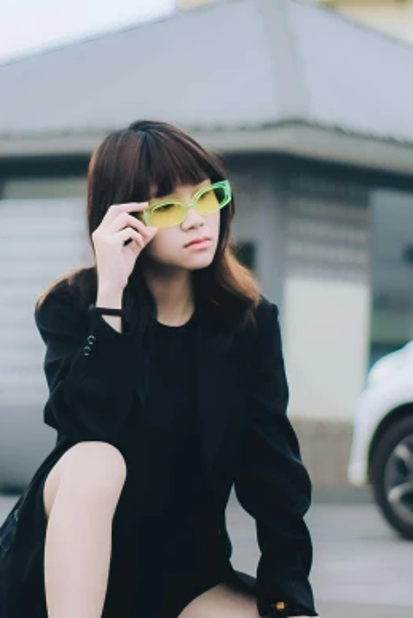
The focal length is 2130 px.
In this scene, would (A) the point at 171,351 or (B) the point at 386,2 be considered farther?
(B) the point at 386,2

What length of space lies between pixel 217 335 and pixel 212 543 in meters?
0.44

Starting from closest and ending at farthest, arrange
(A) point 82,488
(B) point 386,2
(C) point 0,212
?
1. (A) point 82,488
2. (C) point 0,212
3. (B) point 386,2

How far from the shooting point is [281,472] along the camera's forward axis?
179 inches

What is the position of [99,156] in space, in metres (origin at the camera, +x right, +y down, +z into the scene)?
(-0.23, -0.32, 4.49)

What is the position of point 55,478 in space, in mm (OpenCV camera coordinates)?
(-308, 345, 4345)

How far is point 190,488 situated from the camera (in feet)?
14.9

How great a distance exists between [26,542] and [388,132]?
14.2 meters

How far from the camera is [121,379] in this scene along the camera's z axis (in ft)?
14.2

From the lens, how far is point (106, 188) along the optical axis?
448 centimetres

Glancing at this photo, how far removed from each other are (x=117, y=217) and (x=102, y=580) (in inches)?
28.9

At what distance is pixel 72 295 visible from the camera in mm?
4545

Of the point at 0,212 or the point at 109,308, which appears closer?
the point at 109,308

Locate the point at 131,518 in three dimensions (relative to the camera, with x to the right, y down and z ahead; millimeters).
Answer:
(-155, 433, 4437)

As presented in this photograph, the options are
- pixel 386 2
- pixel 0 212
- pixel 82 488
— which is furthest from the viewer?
pixel 386 2

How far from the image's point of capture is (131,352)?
14.3 ft

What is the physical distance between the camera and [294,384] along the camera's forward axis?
738 inches

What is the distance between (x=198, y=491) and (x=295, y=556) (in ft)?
0.81

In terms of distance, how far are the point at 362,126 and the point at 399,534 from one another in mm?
6398

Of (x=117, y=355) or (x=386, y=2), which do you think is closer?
(x=117, y=355)

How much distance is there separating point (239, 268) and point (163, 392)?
33 centimetres

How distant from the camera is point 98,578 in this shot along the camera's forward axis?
13.9ft

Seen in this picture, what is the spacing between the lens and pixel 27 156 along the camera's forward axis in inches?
805
